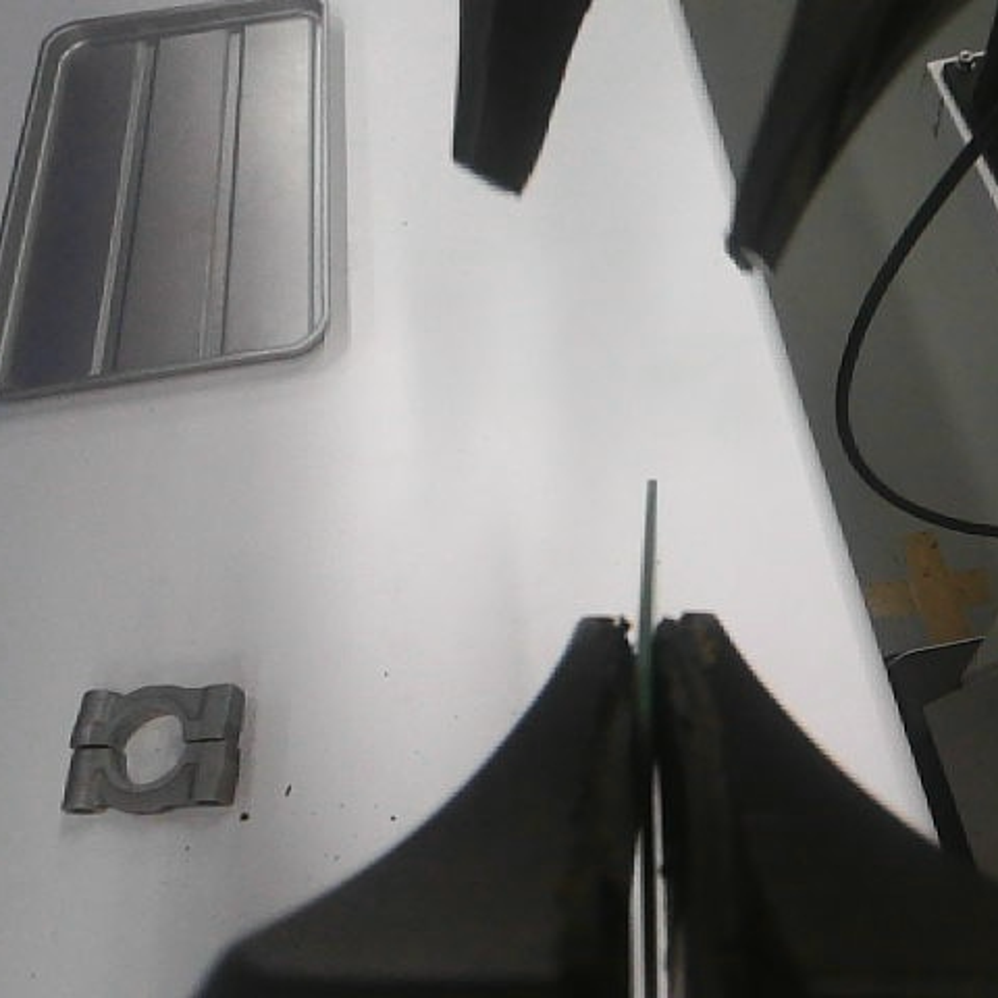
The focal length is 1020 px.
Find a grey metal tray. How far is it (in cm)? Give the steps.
Location: (163, 244)
Opposite edges: (8, 200), (324, 195)
Span in pixels = sqrt((324 - 8)^2 + (200 - 195)^2) = 316 px
True span ≈ 14.8 cm
Distance from the camera = focal length * true span / span in pixels = 1020 * 14.8 / 316 = 47.8 cm
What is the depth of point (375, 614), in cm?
36.8
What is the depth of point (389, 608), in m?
0.369
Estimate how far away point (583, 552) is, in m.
0.376
